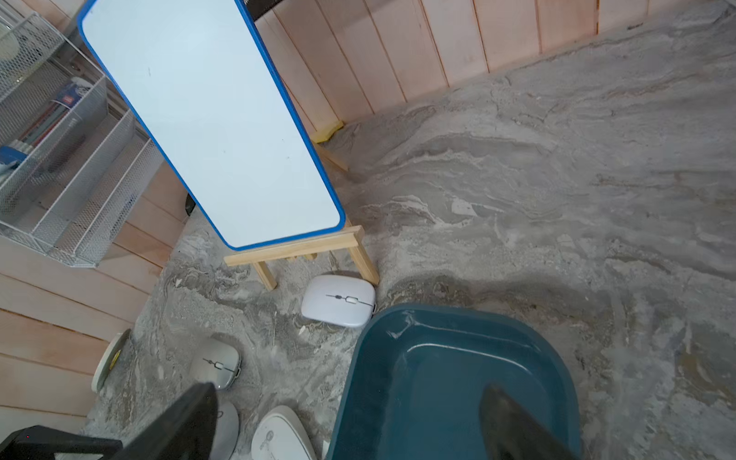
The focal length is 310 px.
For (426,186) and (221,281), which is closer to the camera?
(426,186)

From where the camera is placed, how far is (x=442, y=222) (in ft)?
1.297

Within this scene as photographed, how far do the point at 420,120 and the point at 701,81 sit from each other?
310mm

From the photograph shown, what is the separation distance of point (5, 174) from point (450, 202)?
0.737m

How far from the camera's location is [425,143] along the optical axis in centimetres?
48.3

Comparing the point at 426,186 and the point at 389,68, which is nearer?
the point at 426,186

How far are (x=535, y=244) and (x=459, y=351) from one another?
12.9 centimetres

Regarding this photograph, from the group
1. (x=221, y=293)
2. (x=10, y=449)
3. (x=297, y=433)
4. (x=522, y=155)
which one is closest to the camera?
(x=10, y=449)

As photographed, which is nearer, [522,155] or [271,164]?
[271,164]

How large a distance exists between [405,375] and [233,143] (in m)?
0.296

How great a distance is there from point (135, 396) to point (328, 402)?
1.403ft

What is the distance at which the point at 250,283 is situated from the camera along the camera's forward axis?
1.738 ft

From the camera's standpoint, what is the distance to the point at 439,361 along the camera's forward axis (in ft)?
1.006

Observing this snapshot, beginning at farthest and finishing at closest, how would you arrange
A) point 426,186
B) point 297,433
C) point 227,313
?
point 227,313
point 426,186
point 297,433

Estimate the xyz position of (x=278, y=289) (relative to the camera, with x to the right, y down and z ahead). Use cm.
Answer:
(-14.6, 8.9, 48.6)

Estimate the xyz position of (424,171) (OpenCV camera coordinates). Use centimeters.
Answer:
(8.0, -8.1, 45.6)

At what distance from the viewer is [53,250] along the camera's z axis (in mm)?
546

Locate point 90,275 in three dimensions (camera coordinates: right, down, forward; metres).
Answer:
(-0.609, 0.093, 0.635)

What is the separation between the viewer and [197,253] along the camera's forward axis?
26.66 inches

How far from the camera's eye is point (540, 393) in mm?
263

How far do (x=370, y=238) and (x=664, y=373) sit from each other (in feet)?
0.999

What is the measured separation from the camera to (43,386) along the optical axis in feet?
1.857

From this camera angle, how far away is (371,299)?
36.8cm
